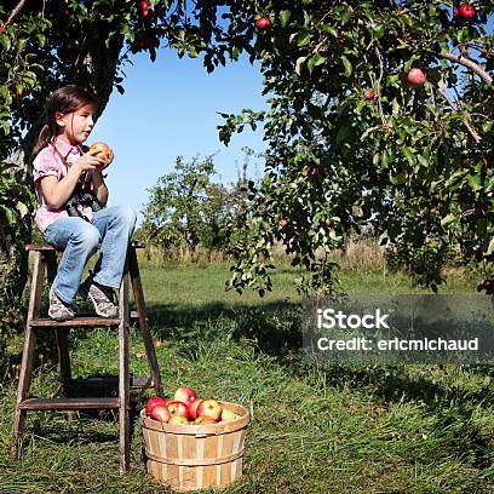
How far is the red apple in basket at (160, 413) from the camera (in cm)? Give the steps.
Endpoints: (149, 413), (171, 413)
Physical span ≈ 8.2 cm
Span in the image = 171 - 149 = 22 px
Focal length ≈ 760 px
Distance from the camera = focal length * physical span / span in the image = 760 * 8.2 / 22 = 283.3 cm
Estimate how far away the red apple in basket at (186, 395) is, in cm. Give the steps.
Endpoints: (175, 390), (196, 398)
Physical span ≈ 9.0 cm
Span in the image = sqrt((196 - 175)^2 + (398 - 390)^2) = 22 px
Distance from the camera = focal length * physical span / span in the image = 760 * 9.0 / 22 = 310.9 cm
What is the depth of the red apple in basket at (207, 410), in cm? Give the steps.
Endpoints: (196, 410), (222, 410)
Physical span ≈ 9.4 cm
Span in the image = 222 - 196 = 26 px
Distance from the camera = focal length * physical span / span in the image = 760 * 9.4 / 26 = 274.8 cm
